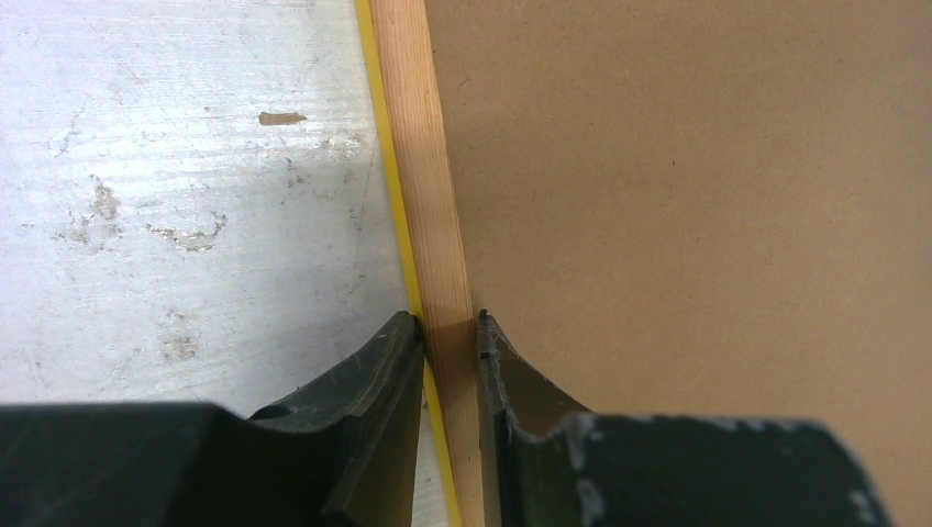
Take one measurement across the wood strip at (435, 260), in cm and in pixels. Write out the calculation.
True size ≈ 1.6 cm
Endpoints: (414, 264), (463, 256)
Size in the image = sqrt((463 - 414)^2 + (264 - 256)^2) = 50 px
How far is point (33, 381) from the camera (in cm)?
12.5
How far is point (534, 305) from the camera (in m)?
0.166
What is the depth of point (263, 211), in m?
0.137
